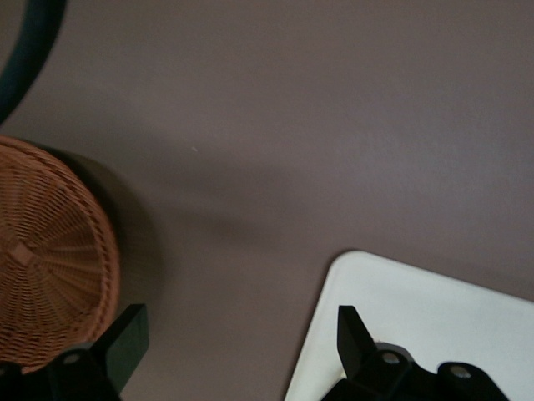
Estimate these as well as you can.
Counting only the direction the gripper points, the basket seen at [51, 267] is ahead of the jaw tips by 23.6 cm.
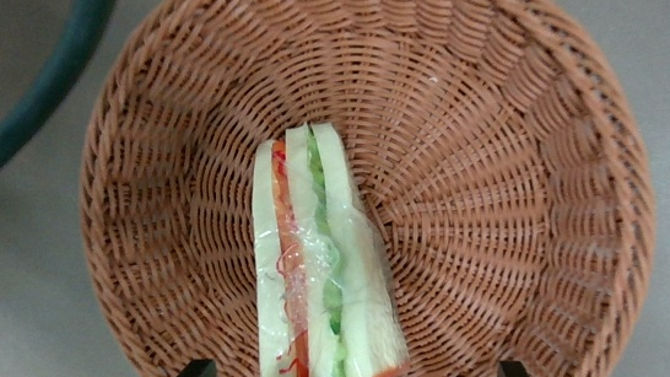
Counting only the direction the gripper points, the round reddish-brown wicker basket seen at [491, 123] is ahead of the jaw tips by 10.9 cm.
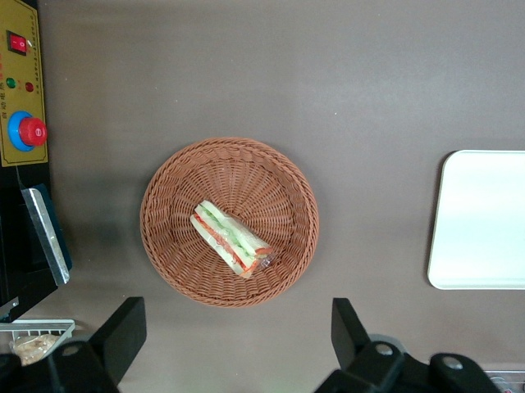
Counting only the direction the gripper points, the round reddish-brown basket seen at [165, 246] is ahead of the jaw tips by 38.0 cm.
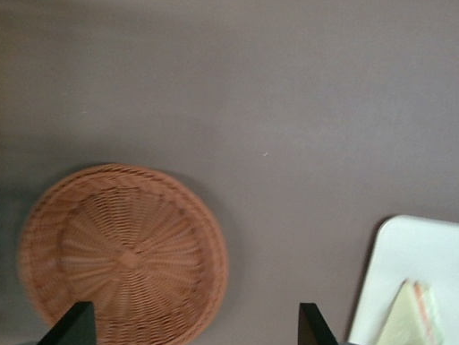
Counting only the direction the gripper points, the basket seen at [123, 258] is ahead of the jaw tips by 35.0 cm.
